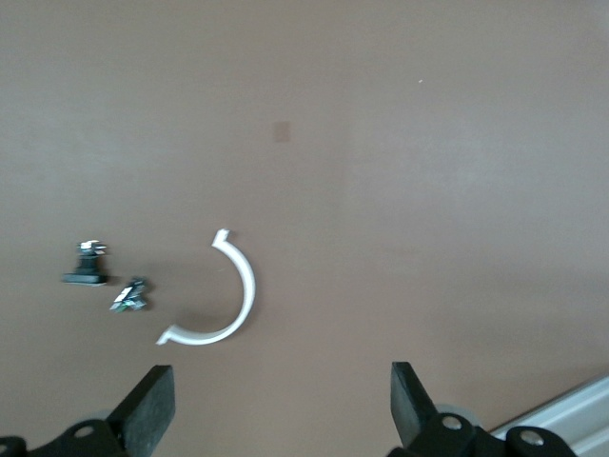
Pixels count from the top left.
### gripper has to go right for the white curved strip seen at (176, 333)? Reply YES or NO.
NO

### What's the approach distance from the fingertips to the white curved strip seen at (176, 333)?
Approximately 37.8 cm

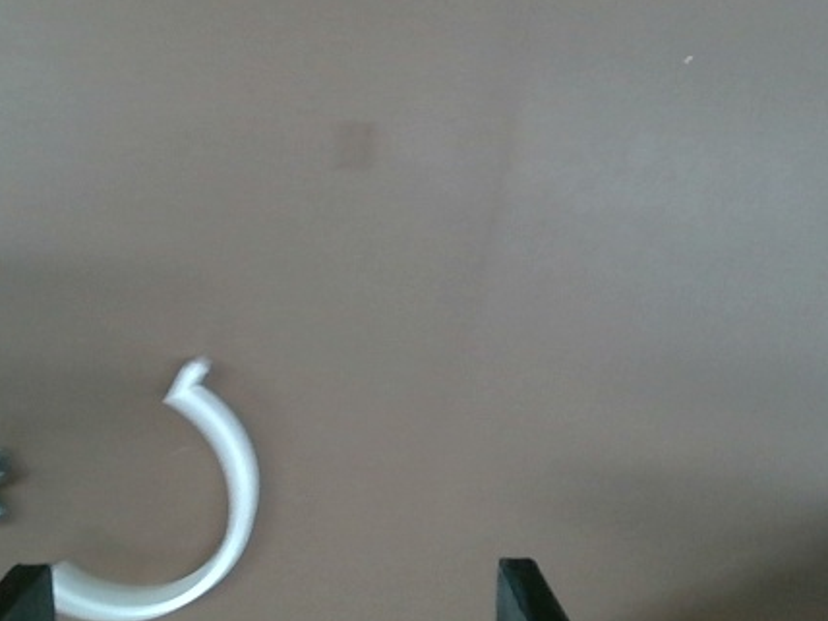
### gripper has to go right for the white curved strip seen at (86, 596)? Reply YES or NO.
NO

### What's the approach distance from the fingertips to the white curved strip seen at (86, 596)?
Approximately 30.6 cm

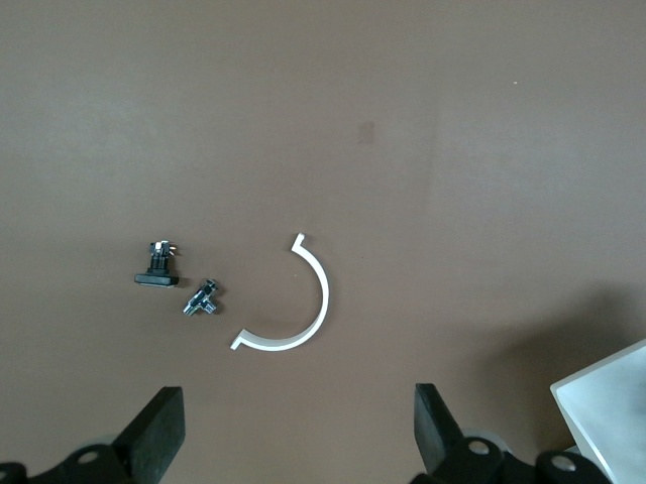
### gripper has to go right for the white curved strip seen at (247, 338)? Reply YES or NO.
NO

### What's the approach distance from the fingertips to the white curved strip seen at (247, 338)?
Approximately 39.8 cm

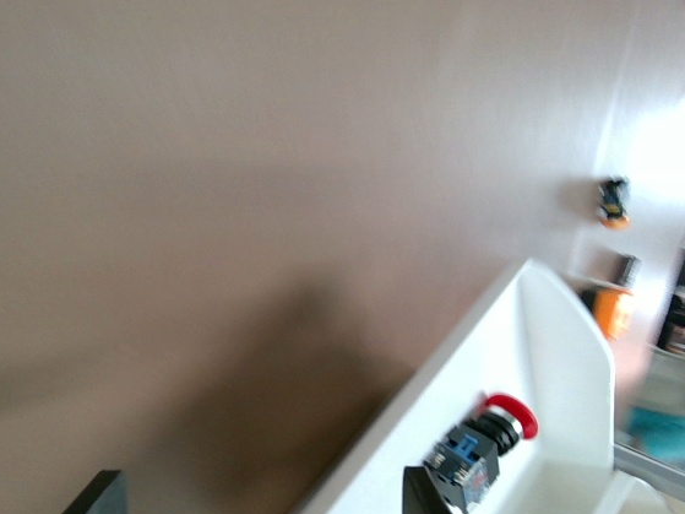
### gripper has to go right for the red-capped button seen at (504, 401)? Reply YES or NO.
YES

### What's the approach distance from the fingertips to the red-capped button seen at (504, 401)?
Approximately 23.2 cm

